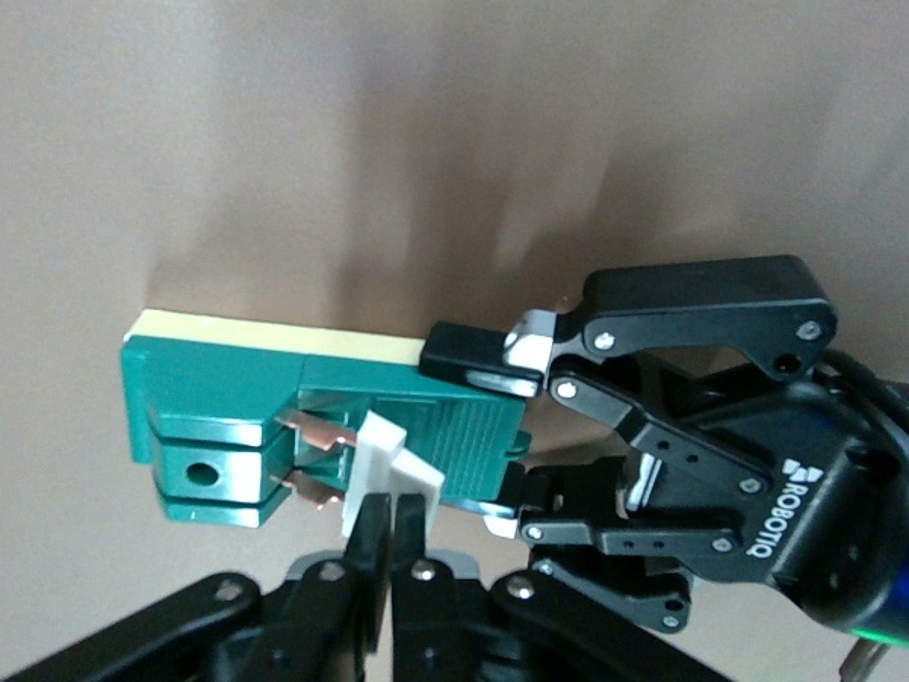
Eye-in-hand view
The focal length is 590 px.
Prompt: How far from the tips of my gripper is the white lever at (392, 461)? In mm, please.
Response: ~25 millimeters.

